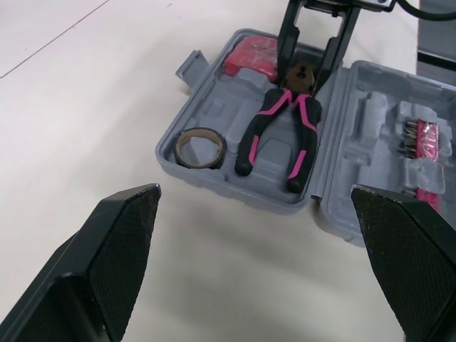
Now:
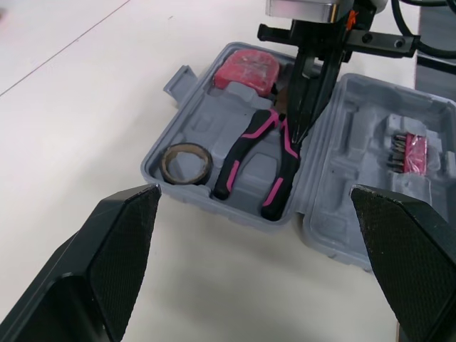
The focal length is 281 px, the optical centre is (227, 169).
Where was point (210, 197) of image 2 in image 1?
[226, 180]
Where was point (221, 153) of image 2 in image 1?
[235, 138]
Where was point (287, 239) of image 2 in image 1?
[303, 223]
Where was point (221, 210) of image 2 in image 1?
[238, 193]
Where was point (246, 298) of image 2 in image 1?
[265, 280]
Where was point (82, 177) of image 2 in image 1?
[94, 161]
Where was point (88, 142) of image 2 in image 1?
[99, 126]
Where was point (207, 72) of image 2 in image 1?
[218, 58]
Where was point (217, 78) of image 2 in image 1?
[228, 64]
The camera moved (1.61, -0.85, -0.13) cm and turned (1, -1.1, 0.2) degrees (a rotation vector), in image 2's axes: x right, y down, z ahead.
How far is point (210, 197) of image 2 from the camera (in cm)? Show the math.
In image 1: (226, 180)
Lens distortion: small
Corrected for the turn = (226, 180) rotated by (-1, 1.1, -0.2) degrees = (231, 185)
Disparity in x = 231 - 210 = 21 px
Pixels from centre = 231 - 227 = 4 px
Depth = (focal length * move right - pixels from centre * move ahead) / disparity = (281 * 1.61 - 4 * (-0.13)) / 21 = (452.41 - (-0.52)) / 21 = 452.93 / 21 = 21.6 cm
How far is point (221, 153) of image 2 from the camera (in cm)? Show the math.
In image 1: (235, 138)
Lens distortion: small
Corrected for the turn = (235, 138) rotated by (-1, 1.1, -0.2) degrees = (240, 143)
Disparity in x = 240 - 221 = 19 px
Pixels from centre = 240 - 227 = 13 px
Depth = (focal length * move right - pixels from centre * move ahead) / disparity = (281 * 1.61 - 13 * (-0.13)) / 19 = (452.41 - (-1.69)) / 19 = 454.1 / 19 = 23.9 cm
